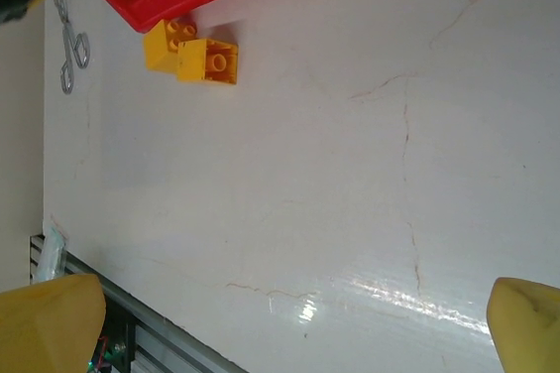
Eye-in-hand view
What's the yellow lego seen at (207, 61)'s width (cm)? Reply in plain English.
In reality, the yellow lego seen at (207, 61) is 3.2 centimetres wide.
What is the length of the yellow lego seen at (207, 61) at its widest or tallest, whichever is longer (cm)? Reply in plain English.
The longest visible dimension of the yellow lego seen at (207, 61) is 4.6 centimetres.
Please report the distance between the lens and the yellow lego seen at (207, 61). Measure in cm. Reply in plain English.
The distance from the camera to the yellow lego seen at (207, 61) is 30.0 centimetres.
